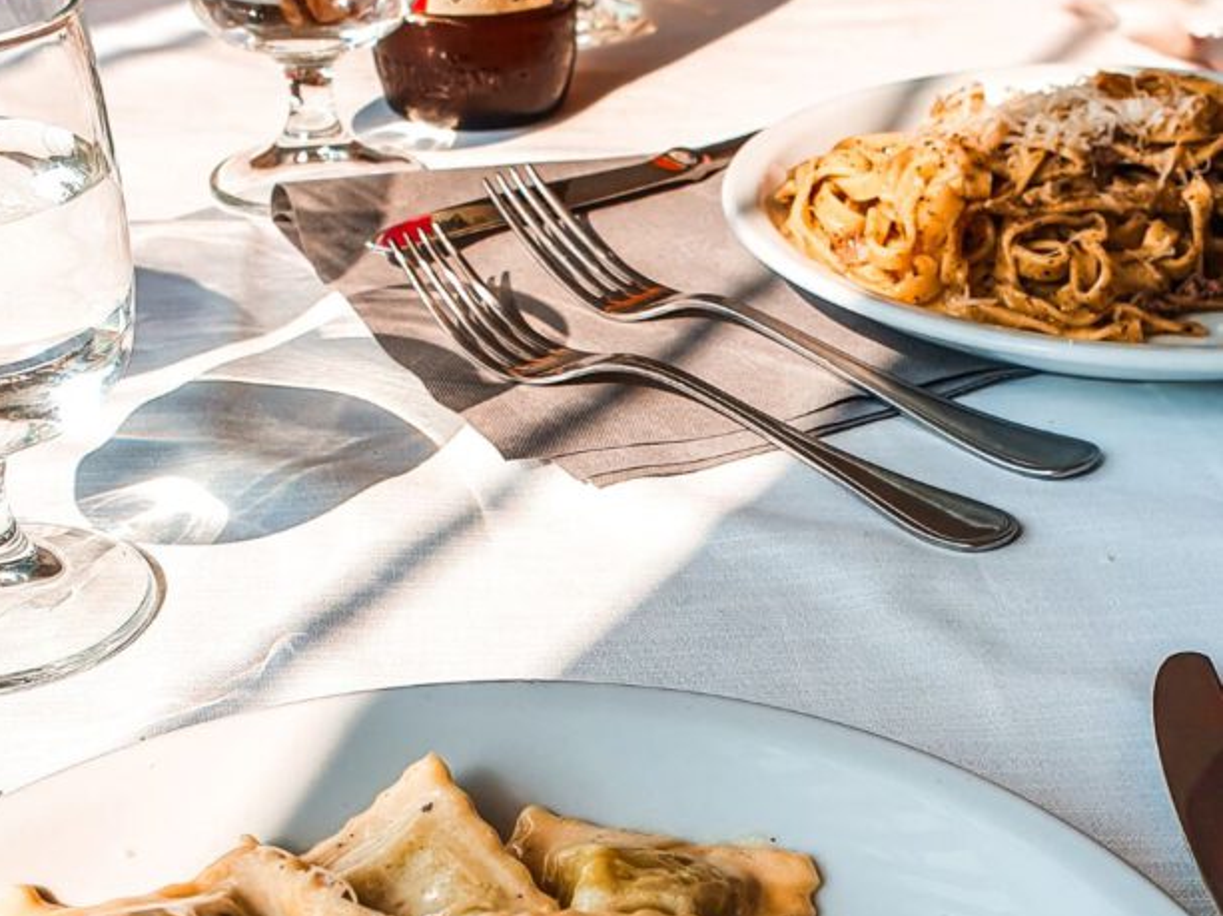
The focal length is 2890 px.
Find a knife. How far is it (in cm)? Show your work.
Location: (571, 192)
Endpoints: (368, 246), (751, 136)
Size in the image = sqrt((751 - 368)**2 + (246 - 136)**2) = 398 px
Real size ~ 13.0 cm
Depth = focal length * real size / size in the image = 2890 * 13.0 / 398 = 94.4 cm
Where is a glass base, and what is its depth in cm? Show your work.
Location: (294, 168)
Endpoints: (210, 184), (409, 152)
Size in the image = sqrt((409 - 210)**2 + (184 - 152)**2) = 202 px
Real size ~ 6.9 cm
Depth = focal length * real size / size in the image = 2890 * 6.9 / 202 = 98.7 cm
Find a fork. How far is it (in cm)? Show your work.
Location: (573, 364)
Endpoints: (390, 254), (1008, 543)
Size in the image = sqrt((1008 - 390)**2 + (543 - 254)**2) = 682 px
Real size ~ 19.9 cm
Depth = focal length * real size / size in the image = 2890 * 19.9 / 682 = 84.3 cm
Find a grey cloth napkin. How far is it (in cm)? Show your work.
Location: (605, 408)
Endpoints: (280, 224), (1016, 378)
Size in the image = sqrt((1016 - 280)**2 + (378 - 224)**2) = 752 px
Real size ~ 22.4 cm
Depth = focal length * real size / size in the image = 2890 * 22.4 / 752 = 86.1 cm
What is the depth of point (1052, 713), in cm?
71.2
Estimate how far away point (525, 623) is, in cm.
75.2
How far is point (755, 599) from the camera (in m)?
0.757
